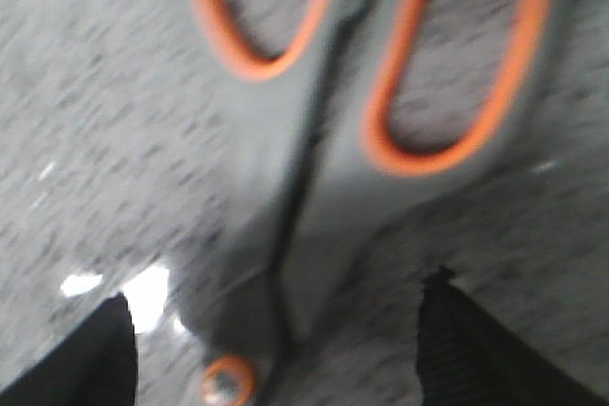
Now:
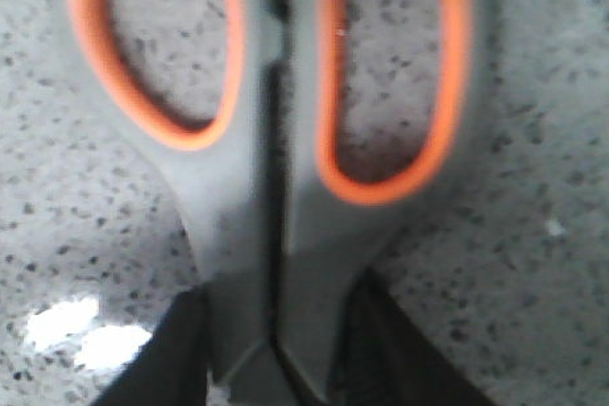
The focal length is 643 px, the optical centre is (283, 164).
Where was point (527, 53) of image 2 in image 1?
[595, 27]
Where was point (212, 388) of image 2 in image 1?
on the gripper
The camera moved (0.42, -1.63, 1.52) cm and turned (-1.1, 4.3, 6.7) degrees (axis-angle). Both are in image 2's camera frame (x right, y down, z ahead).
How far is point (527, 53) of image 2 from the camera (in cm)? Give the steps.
Same point in image 1: (595, 27)
Lens distortion: small
With the camera's turn undone = (595, 27) rotated by (1.1, -4.3, -6.7) degrees = (521, -13)
Disparity in y = -13 - 53 = -66 px
Pixels from centre = -13 - 164 = -177 px
Depth = (focal length × move down - pixels from centre × move ahead) / disparity = (643 × (-1.63) - (-177) × 1.52) / (-66) = (-1048.09 - (-269.04)) / (-66) = -779.05 / (-66) = 11.8 cm
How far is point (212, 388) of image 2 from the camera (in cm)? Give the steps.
Same point in image 1: it moves with the camera, so can't triangulate
Depth ≈ 10.3 cm
